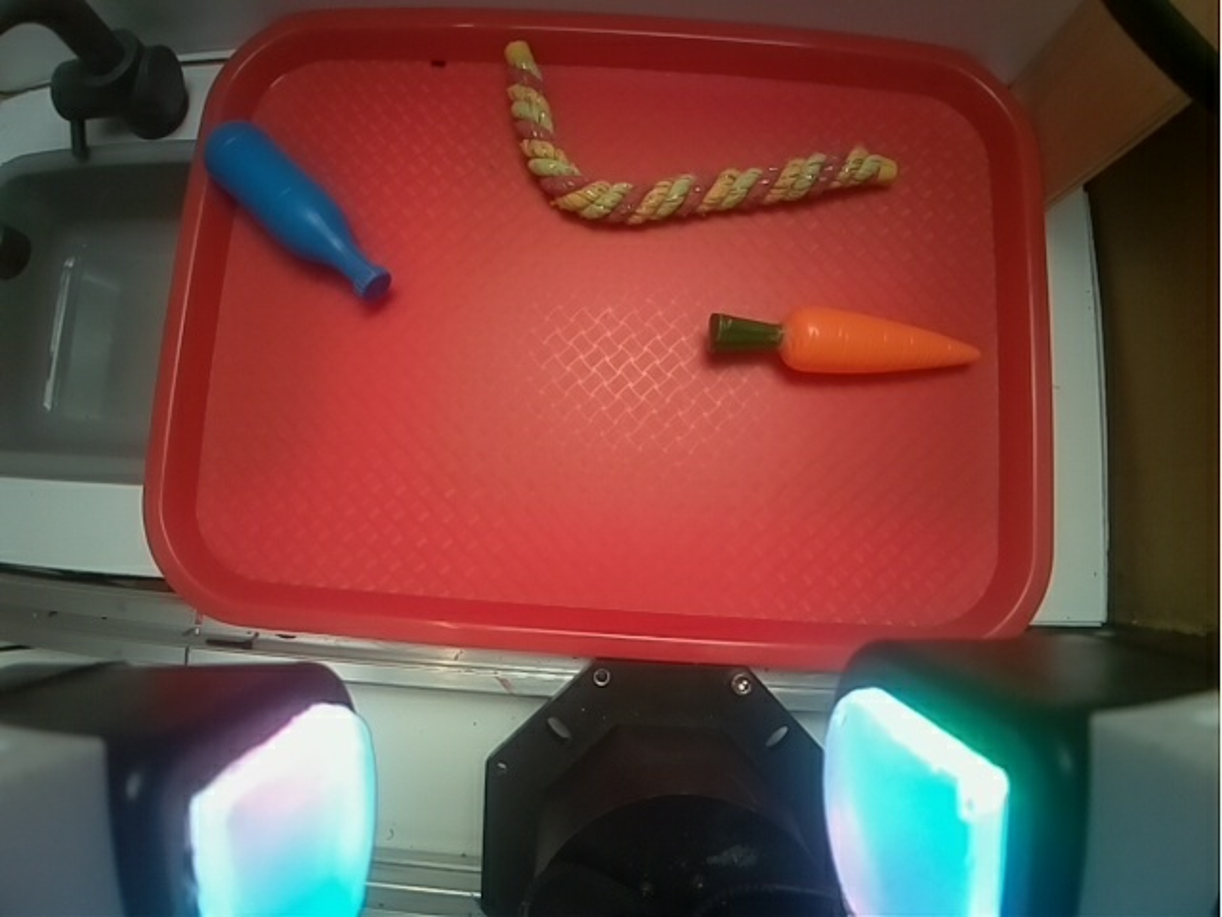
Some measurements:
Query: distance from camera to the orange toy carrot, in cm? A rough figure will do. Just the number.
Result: 28
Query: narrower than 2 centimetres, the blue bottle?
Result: no
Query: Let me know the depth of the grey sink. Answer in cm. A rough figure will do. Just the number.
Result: 32
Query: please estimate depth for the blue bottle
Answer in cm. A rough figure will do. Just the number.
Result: 28
